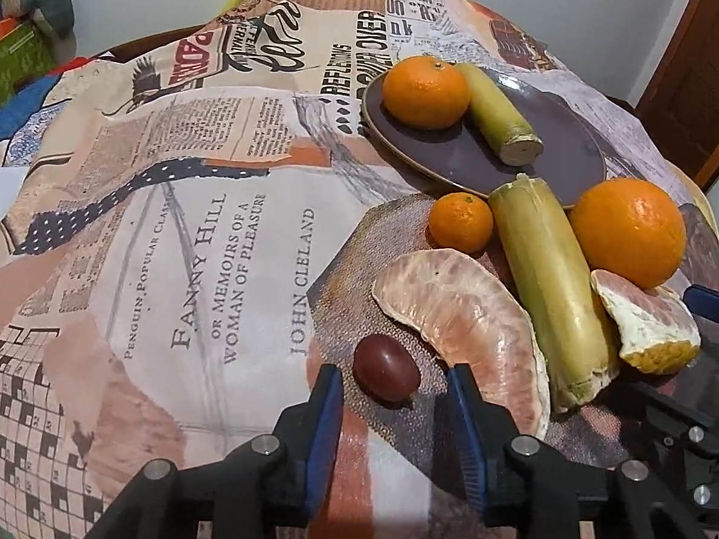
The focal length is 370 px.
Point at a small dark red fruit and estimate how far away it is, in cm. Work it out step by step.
Pixel: (385, 370)
Endpoints: (358, 343), (411, 395)
Size in pixels = sqrt((411 - 358)**2 + (395 - 343)**2) = 74 px
Actual size ~ 2.6 cm
Depth = focal length * actual size / size in pixels = 370 * 2.6 / 74 = 13.0 cm
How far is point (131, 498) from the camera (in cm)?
5.2
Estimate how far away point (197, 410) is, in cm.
11.8
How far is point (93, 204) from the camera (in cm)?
18.0
